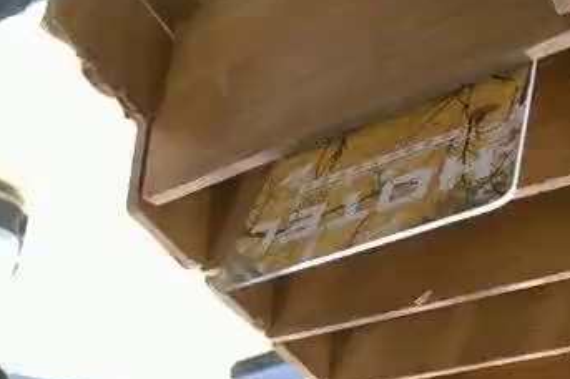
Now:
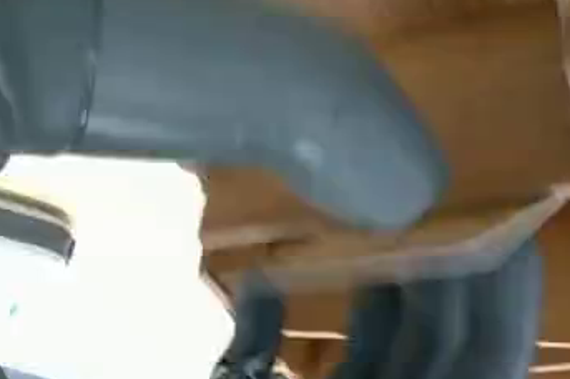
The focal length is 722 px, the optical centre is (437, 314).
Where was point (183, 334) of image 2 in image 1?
[175, 316]
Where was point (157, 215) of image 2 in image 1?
[118, 182]
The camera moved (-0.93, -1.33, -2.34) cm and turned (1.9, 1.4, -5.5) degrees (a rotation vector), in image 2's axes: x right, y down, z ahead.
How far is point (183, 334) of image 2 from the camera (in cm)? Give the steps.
Same point in image 1: (175, 316)
Lens distortion: small
Corrected for the turn = (175, 316) rotated by (-1.9, -1.4, 5.5) degrees = (155, 314)
Parallax in x = 155 − 183 = -28 px
Pixels from centre = 155 − 437 = -282 px
Depth = (focal length × move right − pixels from centre × move ahead) / parallax = (722 × (-0.93) − (-282) × (-2.34)) / (-28) = (-671.46 − 659.88) / (-28) = -1331.34 / (-28) = 47.5 cm
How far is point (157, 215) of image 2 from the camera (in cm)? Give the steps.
Same point in image 1: (118, 182)
Lens distortion: small
Corrected for the turn = (118, 182) rotated by (-1.9, -1.4, 5.5) degrees = (112, 174)
Parallax in x = 112 − 157 = -45 px
Pixels from centre = 112 − 437 = -325 px
Depth = (focal length × move right − pixels from centre × move ahead) / parallax = (722 × (-0.93) − (-325) × (-2.34)) / (-45) = (-671.46 − 760.5) / (-45) = -1431.96 / (-45) = 31.8 cm
